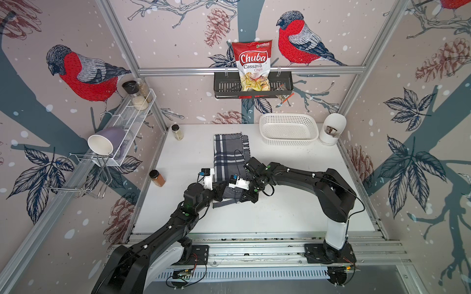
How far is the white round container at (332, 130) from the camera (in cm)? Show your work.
Physical size ≈ 20.4 cm
Endpoints: (328, 146), (336, 113)
Size in the image = √((336 - 328)² + (146 - 113)²) = 34 px
Focal length ≈ 180 px
Depth = focal length × physical size / size in the image = 180 × 20.4 / 34 = 108.0 cm
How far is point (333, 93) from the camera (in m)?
1.111
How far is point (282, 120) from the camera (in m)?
1.229
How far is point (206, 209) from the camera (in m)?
0.752
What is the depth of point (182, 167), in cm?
104.7
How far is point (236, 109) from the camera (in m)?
1.190
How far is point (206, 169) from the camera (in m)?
0.738
